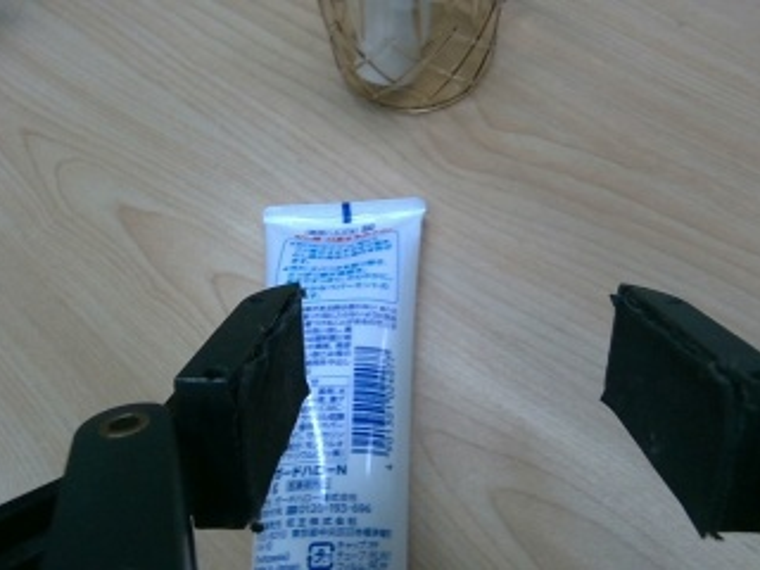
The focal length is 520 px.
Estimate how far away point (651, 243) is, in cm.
18.9
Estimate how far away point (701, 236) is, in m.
0.188
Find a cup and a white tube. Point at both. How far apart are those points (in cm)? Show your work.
Cup: pixel (412, 43), depth ~ 19.5 cm
White tube: pixel (340, 245), depth ~ 18.6 cm
Gap across the image ~ 8.1 cm
Depth gap = 19.5 - 18.6 = 0.9 cm
Distance = sqrt(gap across the image**2 + depth gap**2) = sqrt(8.1**2 + 0.9**2) = 8.1 cm
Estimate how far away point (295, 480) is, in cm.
13.3
